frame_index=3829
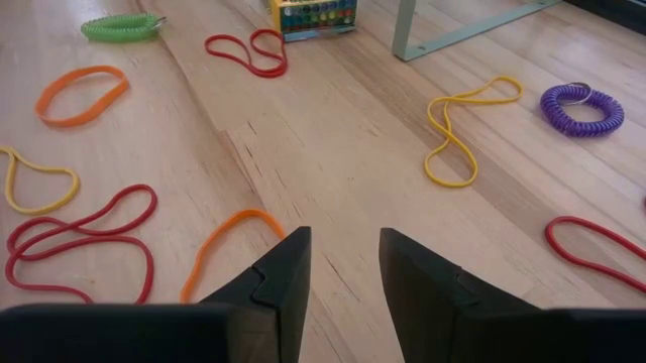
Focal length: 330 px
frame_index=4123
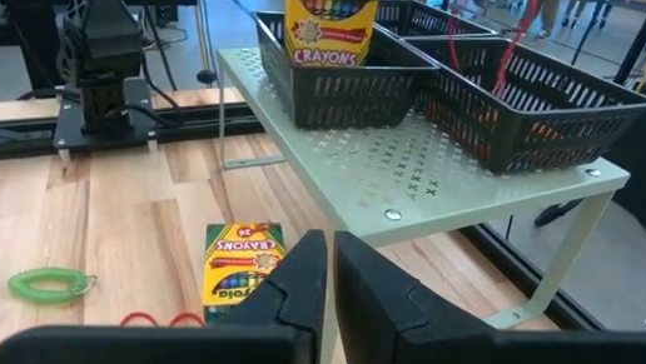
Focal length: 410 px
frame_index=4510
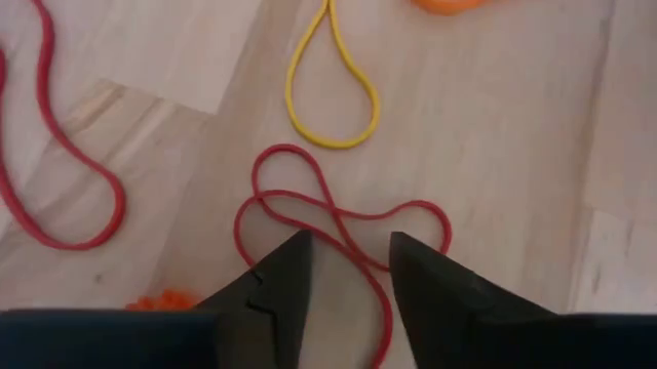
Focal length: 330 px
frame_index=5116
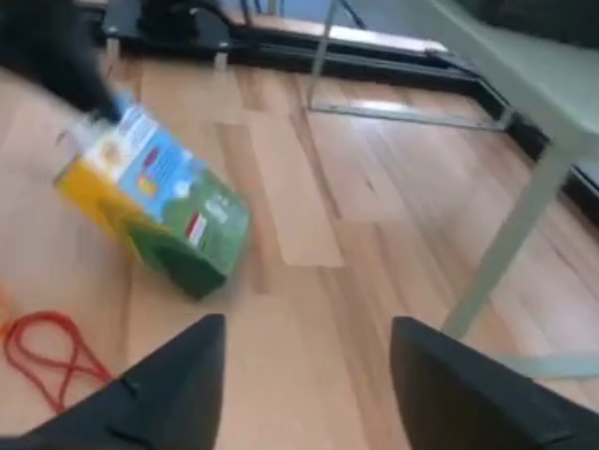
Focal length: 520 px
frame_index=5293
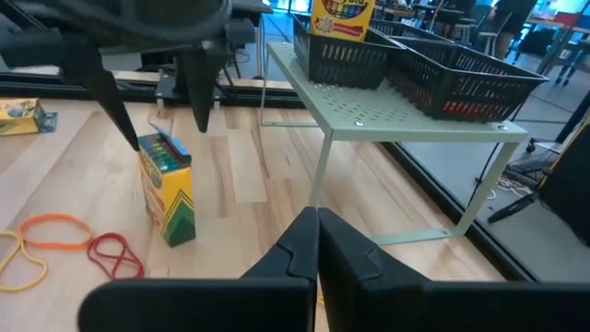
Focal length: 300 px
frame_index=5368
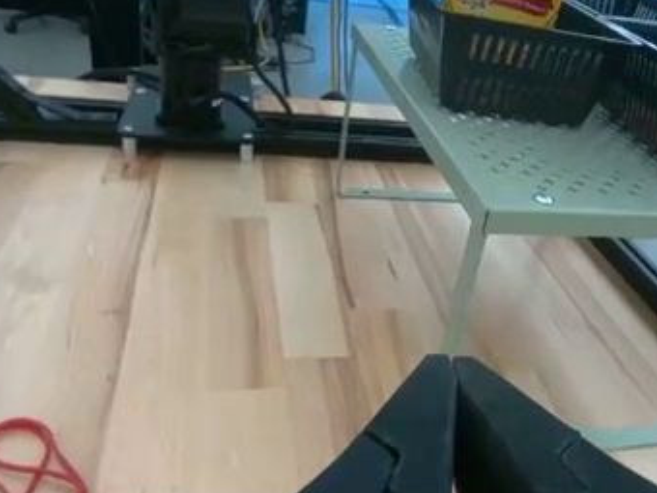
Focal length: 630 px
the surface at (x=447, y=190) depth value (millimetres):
623
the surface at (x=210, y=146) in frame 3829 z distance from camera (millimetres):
209
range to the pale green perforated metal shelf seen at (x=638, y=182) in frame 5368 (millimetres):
293
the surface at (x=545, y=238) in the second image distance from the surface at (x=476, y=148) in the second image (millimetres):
1846
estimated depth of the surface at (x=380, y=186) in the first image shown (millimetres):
192
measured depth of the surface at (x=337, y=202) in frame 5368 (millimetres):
576
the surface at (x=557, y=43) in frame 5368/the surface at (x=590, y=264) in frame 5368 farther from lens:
surface at (x=590, y=264) in frame 5368
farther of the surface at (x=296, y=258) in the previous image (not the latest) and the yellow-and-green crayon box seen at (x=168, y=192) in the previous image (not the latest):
yellow-and-green crayon box seen at (x=168, y=192) in the previous image (not the latest)
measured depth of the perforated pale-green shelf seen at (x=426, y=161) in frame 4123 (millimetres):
286
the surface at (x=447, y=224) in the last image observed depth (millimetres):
563
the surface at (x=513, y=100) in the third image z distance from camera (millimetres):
129
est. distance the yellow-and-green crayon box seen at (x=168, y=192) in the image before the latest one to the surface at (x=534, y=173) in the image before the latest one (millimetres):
2921
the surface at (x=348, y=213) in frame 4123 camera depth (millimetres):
228
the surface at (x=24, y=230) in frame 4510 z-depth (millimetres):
100
